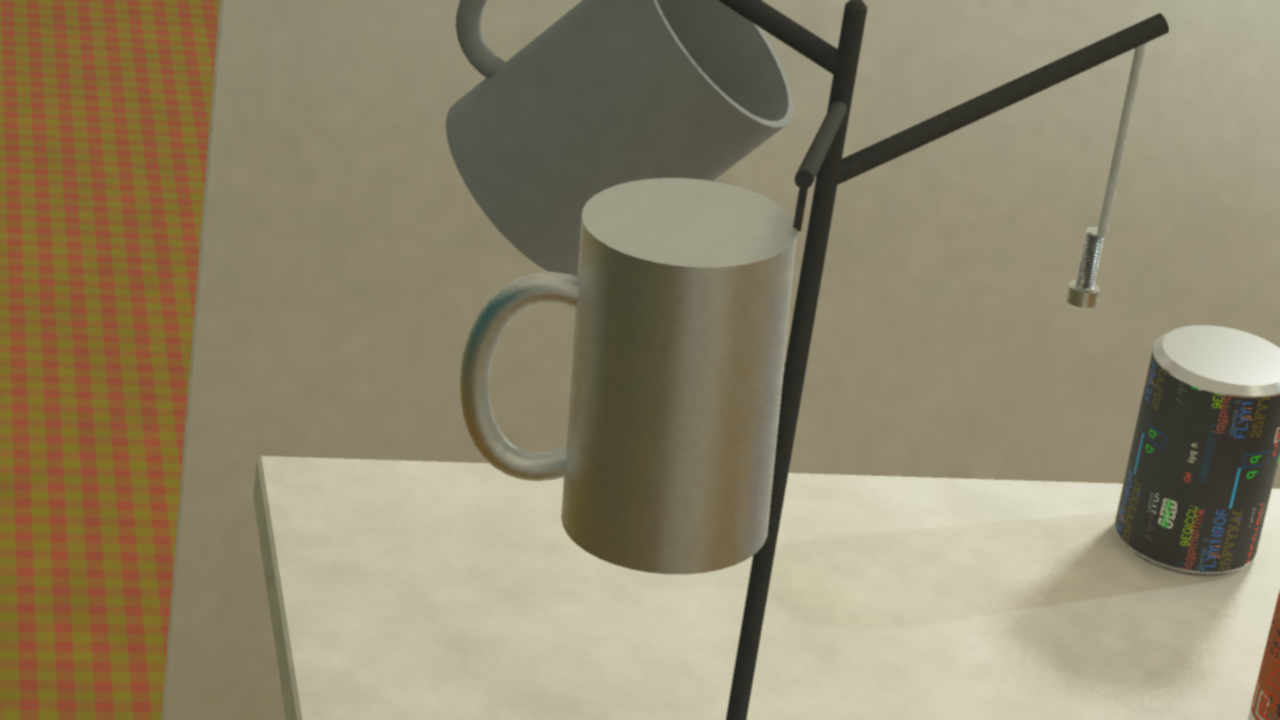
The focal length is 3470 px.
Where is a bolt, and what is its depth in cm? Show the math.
Location: (1086, 274)
Edges: (1079, 308), (1096, 227)
Apparent span = √((1096 − 1079)² + (308 − 227)²) = 83 px
Physical span ≈ 3.4 cm
Distance from the camera = focal length × physical span / apparent span = 3470 × 3.4 / 83 = 142.1 cm
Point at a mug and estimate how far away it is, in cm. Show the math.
Location: (659, 374)
Edges: (603, 560), (640, 180)
Apparent span = √((640 − 603)² + (560 − 180)²) = 382 px
Physical span ≈ 12.6 cm
Distance from the camera = focal length × physical span / apparent span = 3470 × 12.6 / 382 = 114.5 cm
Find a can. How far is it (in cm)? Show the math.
Location: (1203, 452)
Edges: (1179, 572), (1232, 329)
Apparent span = √((1232 − 1179)² + (572 − 329)²) = 249 px
Physical span ≈ 12.7 cm
Distance from the camera = focal length × physical span / apparent span = 3470 × 12.7 / 249 = 177.0 cm
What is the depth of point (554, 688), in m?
1.590
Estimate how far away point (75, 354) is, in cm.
344.7
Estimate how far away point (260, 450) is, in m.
2.056
